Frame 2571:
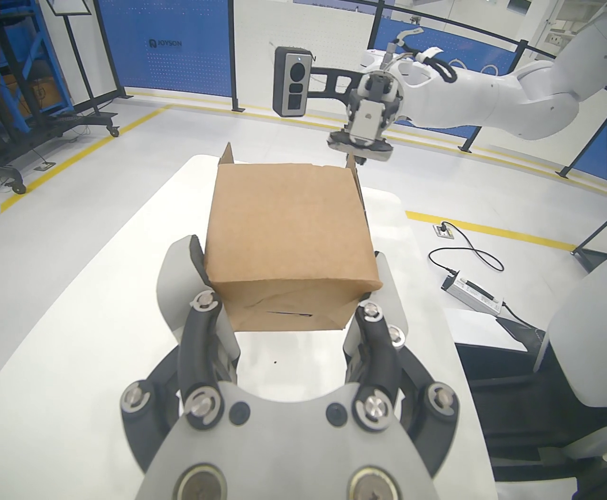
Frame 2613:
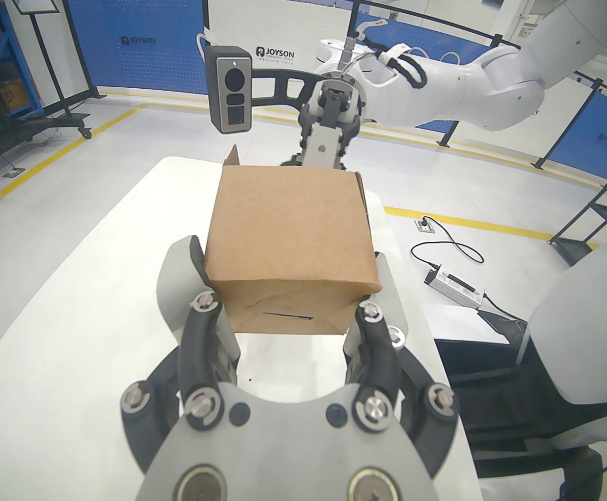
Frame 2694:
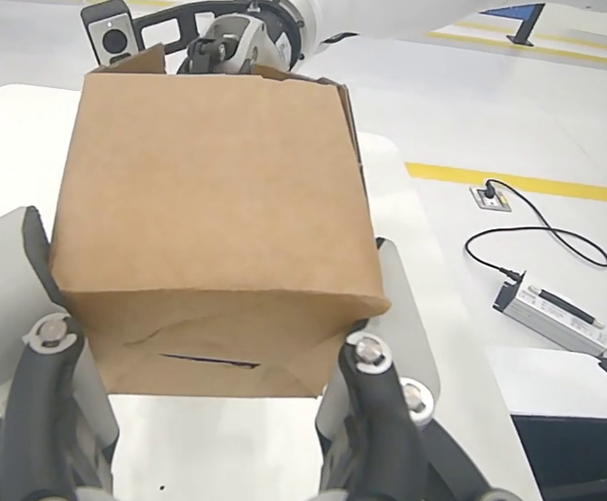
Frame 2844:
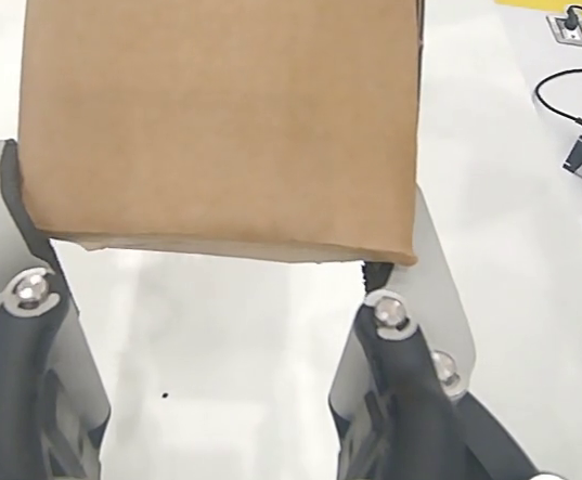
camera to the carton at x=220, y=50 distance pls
0.101 meters

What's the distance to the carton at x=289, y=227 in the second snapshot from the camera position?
0.110 meters

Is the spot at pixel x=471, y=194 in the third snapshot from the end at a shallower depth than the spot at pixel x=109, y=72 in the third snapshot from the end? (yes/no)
Yes

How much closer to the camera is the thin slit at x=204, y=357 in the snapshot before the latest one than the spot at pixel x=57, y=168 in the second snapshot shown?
1.422 meters

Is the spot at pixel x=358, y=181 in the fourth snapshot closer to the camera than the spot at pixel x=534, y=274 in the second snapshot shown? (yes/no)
Yes

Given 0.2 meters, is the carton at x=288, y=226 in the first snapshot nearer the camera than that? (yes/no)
Yes

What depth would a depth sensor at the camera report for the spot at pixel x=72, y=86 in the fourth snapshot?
0.097 meters

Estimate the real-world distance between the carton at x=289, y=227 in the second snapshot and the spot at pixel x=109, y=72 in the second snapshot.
3.820 meters

